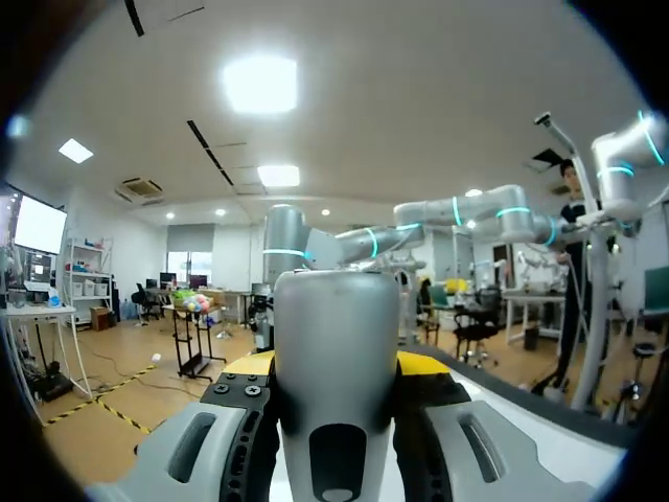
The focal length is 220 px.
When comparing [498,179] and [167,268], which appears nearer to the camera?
[498,179]

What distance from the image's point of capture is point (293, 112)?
1.818 metres

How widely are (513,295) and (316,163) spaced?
3.536 metres

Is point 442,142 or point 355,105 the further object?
point 442,142

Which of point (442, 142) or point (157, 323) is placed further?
point (157, 323)

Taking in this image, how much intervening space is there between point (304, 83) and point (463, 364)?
213.0cm

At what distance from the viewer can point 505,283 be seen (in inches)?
168.33

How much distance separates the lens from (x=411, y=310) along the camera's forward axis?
7.530 ft

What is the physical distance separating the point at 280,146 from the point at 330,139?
2.057 ft

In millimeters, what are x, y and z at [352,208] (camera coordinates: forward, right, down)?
(4545, 271, -1046)

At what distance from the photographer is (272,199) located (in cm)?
397.7

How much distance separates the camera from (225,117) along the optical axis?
1690mm

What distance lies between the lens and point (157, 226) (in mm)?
4428

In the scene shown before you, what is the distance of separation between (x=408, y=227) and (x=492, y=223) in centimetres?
473.2

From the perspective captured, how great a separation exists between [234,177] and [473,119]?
11.116 ft

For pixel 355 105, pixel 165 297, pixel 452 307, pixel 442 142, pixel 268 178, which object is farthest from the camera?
pixel 165 297

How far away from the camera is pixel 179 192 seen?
3.292 m

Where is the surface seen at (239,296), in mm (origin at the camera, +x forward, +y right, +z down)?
(4759, -2334, 883)

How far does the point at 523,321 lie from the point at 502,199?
15.512 ft

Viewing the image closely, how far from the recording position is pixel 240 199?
3.873m

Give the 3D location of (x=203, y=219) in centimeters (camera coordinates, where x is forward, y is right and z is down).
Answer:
(465.8, -336.3, -97.7)

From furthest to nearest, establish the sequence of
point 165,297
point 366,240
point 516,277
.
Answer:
point 516,277 → point 165,297 → point 366,240

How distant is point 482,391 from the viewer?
1.154 ft
